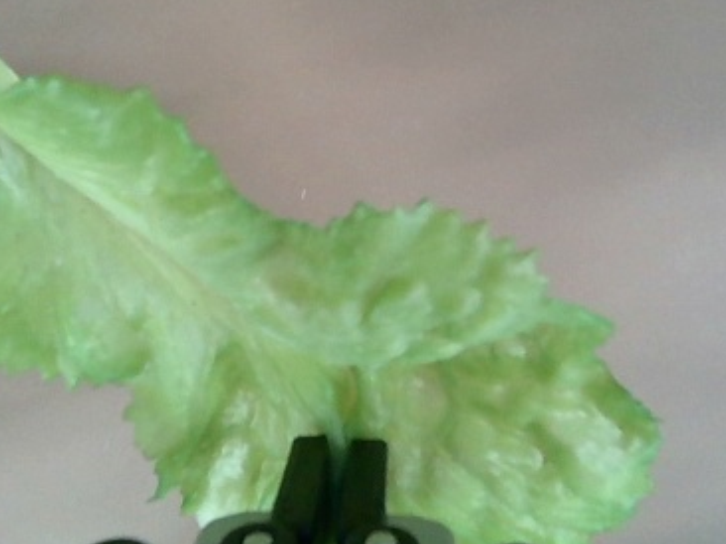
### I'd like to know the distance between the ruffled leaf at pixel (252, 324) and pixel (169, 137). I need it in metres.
Straight line: 0.040 metres.

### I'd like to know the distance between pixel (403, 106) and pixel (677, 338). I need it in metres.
Straight line: 0.224 metres.

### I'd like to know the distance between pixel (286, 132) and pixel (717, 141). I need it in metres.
Straight line: 0.194 metres.

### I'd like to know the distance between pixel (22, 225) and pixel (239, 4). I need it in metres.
Straight line: 0.146 metres.

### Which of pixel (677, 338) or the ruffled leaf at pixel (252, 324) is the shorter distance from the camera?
Looks like the ruffled leaf at pixel (252, 324).

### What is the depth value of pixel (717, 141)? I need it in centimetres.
Looks like 33.8 centimetres.

